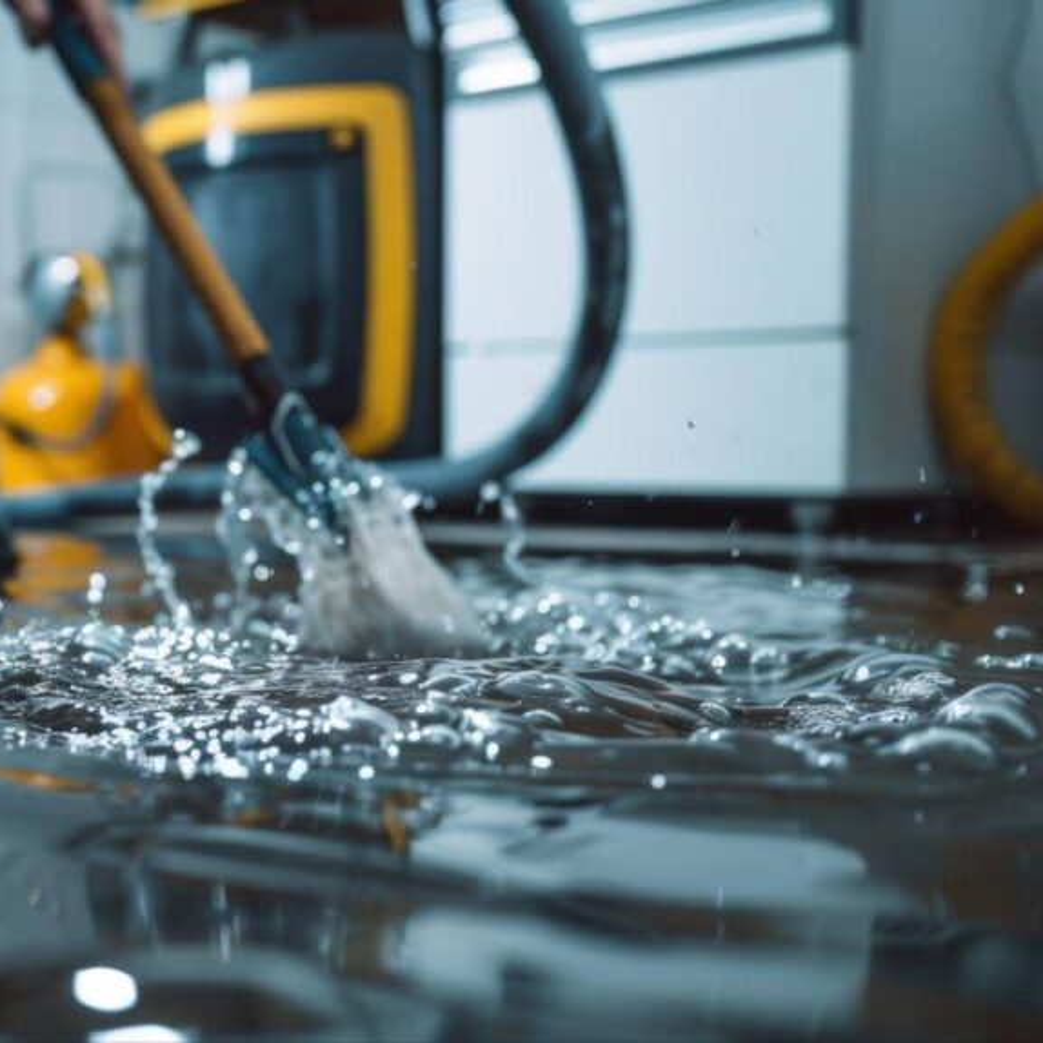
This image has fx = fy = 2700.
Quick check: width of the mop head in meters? 0.11
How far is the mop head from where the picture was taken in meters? 1.60
